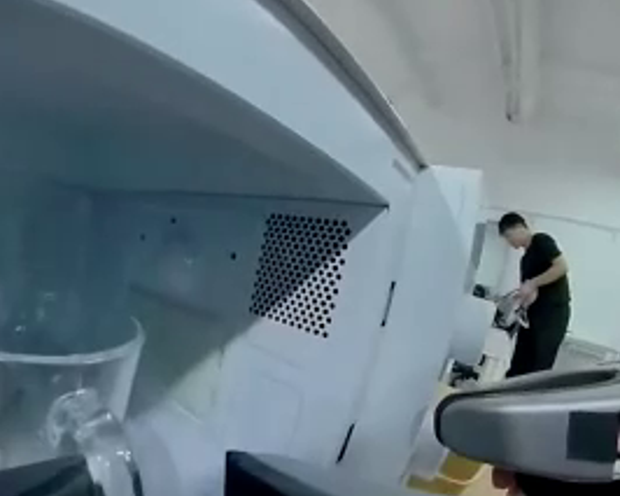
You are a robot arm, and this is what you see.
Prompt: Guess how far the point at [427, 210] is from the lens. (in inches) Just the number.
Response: 8.3

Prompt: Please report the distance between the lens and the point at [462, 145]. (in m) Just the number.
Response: 7.137

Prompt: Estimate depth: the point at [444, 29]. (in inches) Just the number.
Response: 162.6

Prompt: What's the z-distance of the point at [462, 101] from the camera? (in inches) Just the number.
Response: 228.1

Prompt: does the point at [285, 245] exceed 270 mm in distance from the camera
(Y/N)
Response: N

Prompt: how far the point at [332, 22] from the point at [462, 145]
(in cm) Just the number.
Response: 387.7

